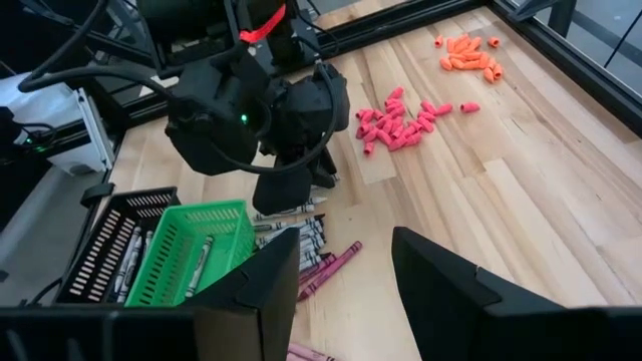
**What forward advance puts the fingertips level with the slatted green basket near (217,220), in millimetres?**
Something like 263 millimetres.

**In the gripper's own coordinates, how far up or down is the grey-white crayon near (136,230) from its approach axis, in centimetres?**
The up/down offset of the grey-white crayon near (136,230) from the tool axis, in gripper coordinates, is 17.1 centimetres down.

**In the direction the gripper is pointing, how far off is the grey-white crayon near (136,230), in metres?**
Around 0.315 metres to go.

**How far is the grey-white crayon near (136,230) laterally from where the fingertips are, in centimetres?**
For the grey-white crayon near (136,230): 27.1 centimetres left.

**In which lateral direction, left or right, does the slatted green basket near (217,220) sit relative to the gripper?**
Going by the photo, left.

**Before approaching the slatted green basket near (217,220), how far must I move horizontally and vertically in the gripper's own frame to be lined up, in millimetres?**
It's 135 millimetres left and 128 millimetres down in the gripper's frame.

